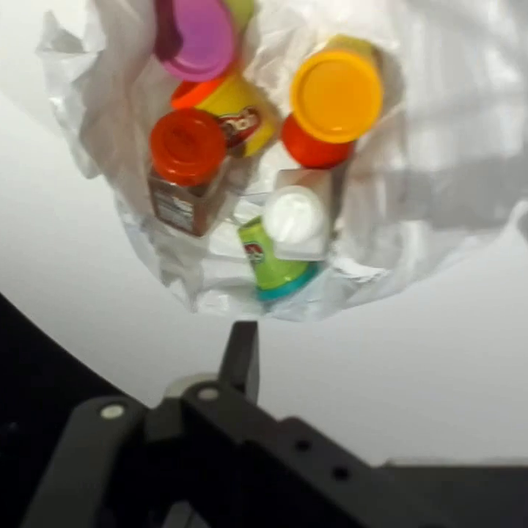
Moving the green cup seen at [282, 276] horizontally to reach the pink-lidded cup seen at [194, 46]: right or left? left
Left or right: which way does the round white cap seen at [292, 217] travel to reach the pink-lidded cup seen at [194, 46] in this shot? left
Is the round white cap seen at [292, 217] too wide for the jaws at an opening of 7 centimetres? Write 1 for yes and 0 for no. 0
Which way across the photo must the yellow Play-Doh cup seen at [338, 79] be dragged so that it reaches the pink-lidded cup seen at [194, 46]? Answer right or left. left
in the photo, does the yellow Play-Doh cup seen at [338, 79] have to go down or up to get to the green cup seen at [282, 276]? down
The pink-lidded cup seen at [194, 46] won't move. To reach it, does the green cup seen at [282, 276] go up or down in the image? up
